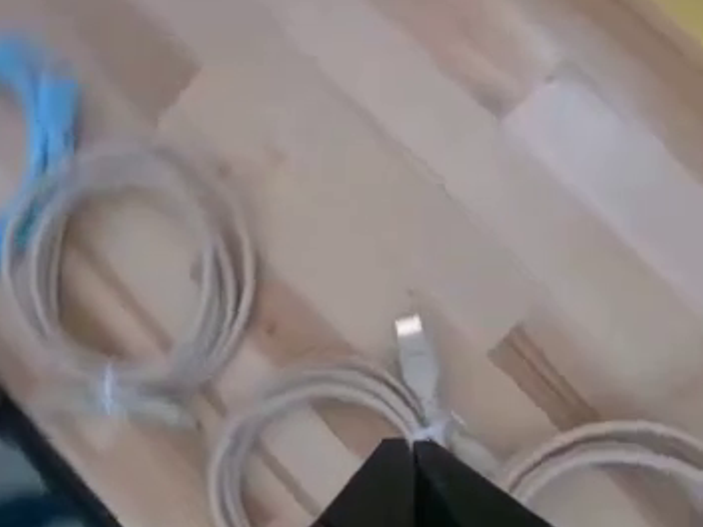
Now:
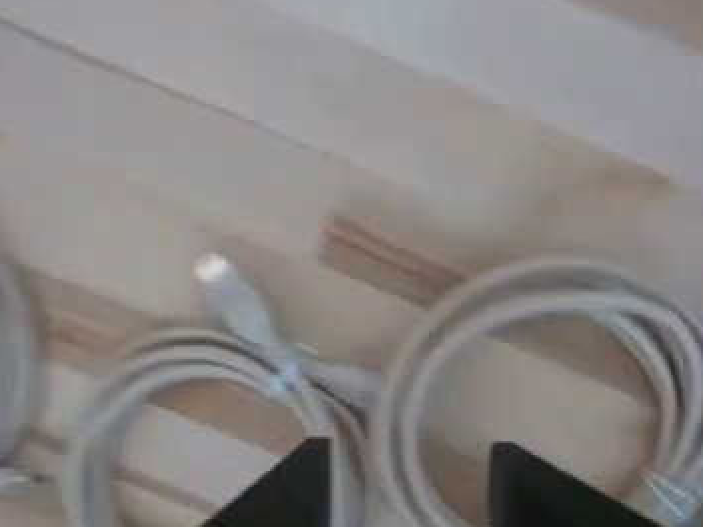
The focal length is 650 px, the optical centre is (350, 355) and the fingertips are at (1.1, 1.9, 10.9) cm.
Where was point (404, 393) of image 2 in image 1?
[518, 483]
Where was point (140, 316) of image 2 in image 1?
[337, 337]
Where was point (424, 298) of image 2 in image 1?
[560, 419]
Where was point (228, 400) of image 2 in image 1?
[374, 430]
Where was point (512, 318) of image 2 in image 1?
[626, 462]
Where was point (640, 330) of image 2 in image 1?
out of view
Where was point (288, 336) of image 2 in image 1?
[446, 402]
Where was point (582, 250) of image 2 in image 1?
[700, 435]
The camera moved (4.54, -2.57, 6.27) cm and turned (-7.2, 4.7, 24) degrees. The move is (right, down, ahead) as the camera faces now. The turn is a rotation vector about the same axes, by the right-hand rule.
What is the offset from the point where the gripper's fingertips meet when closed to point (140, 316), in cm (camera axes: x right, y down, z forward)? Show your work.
In image 1: (337, 337)
Lens distortion: small
Corrected for the turn = (337, 337) rotated by (7.2, -4.7, -24) degrees = (261, 275)
Shift in x = 261 - 140 = 121 px
Pixels from centre = 261 - 350 = -89 px
Depth = (focal length * move right - pixels from centre * move ahead) / shift = (650 * 4.54 - (-89) * 6.27) / 121 = (2951 - (-558.03)) / 121 = 3509.03 / 121 = 29.0 cm
Right of the camera = (x - centre x) * depth / focal length = (140 - 350) * 29.0 / 650 = -9.4 cm
Down from the camera = (y - centre y) * depth / focal length = (316 - 355) * 29.0 / 650 = -1.7 cm
From the fingertips = (right, down, depth) - fingertips = (-9.4, -1.7, 29.0) - (1.1, 1.9, 10.9) = (-10.5, -3.6, 18.1) cm
Would the fingertips close on that exact spot? no
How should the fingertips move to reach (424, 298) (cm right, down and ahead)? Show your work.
In image 1: (560, 419)
Lens distortion: small
Corrected for the turn = (560, 419) rotated by (7.2, -4.7, -24) degrees = (496, 261)
Shift in x = 496 - 424 = 72 px
Pixels from centre = 496 - 350 = 146 px
Depth = (focal length * move right - pixels from centre * move ahead) / shift = (650 * 4.54 - 146 * 6.27) / 72 = (2951 - 915.42) / 72 = 2035.58 / 72 = 28.3 cm
Right of the camera = (x - centre x) * depth / focal length = (424 - 350) * 28.3 / 650 = 3.2 cm
Down from the camera = (y - centre y) * depth / focal length = (298 - 355) * 28.3 / 650 = -2.5 cm
From the fingertips = (right, down, depth) - fingertips = (3.2, -2.5, 28.3) - (1.1, 1.9, 10.9) = (2.1, -4.4, 17.4) cm
Would the fingertips close on that exact spot? no
